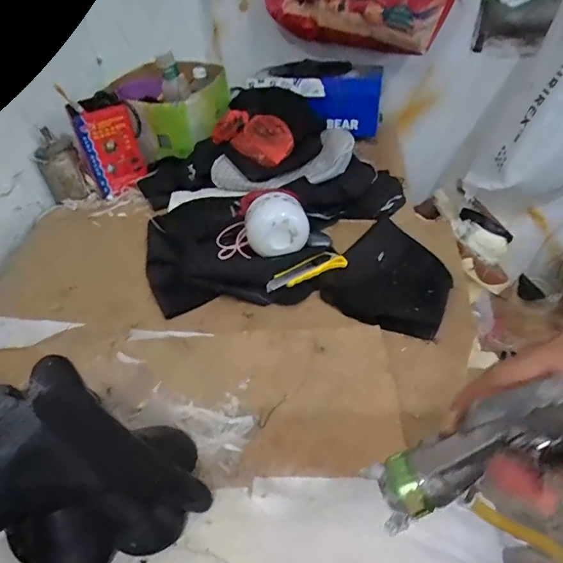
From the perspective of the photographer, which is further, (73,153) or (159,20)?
(159,20)

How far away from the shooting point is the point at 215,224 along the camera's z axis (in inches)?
34.46

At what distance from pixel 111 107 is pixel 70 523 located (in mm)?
766

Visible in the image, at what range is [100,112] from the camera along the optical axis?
93.9 cm

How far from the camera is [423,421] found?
614mm

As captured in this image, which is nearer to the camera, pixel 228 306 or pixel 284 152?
pixel 228 306

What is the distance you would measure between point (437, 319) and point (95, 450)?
0.510m

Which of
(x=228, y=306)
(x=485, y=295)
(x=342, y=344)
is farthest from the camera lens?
(x=485, y=295)

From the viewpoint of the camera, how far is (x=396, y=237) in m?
0.860

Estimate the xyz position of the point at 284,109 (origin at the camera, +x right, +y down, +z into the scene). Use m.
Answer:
(0.006, -0.375, 1.008)

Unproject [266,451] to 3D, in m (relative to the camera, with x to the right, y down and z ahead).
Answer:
(-0.020, 0.225, 0.612)

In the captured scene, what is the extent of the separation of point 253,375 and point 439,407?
0.873 ft

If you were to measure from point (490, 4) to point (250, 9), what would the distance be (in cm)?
58.1

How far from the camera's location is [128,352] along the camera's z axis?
2.409 feet

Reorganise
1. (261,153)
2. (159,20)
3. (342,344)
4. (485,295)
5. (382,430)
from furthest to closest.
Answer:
1. (485,295)
2. (159,20)
3. (261,153)
4. (342,344)
5. (382,430)

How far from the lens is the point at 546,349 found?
233 millimetres

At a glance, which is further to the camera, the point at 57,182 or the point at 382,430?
the point at 57,182

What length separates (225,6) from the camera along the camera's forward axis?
118.2cm

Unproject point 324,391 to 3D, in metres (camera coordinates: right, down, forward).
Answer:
(0.061, 0.155, 0.648)

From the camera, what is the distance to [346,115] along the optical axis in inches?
45.24

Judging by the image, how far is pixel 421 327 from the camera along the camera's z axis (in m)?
0.715

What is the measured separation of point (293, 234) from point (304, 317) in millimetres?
145

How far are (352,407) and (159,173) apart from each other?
2.257 feet
